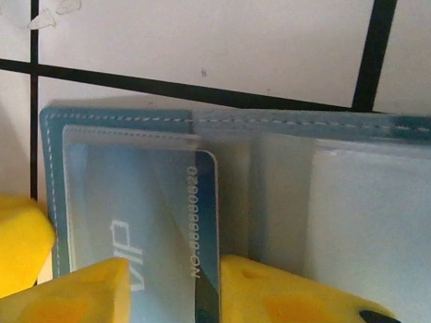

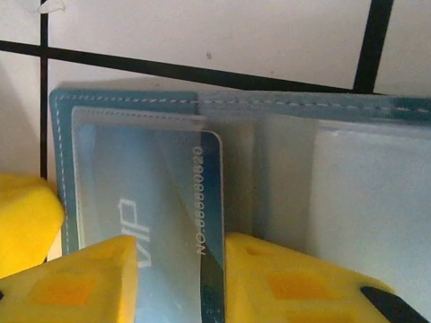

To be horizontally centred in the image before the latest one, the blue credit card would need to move right.
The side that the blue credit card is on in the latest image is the left.
